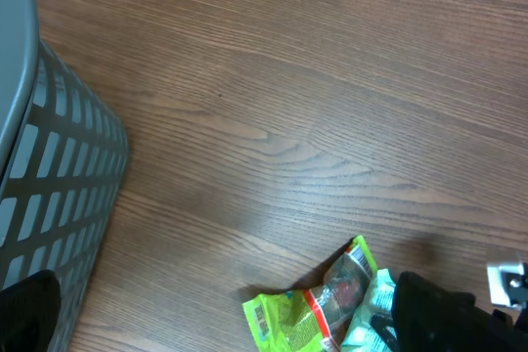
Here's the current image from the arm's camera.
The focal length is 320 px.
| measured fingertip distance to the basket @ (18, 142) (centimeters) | 9 |
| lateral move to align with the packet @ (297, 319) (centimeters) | right: 8 |
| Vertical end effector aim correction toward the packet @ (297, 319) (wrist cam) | down |
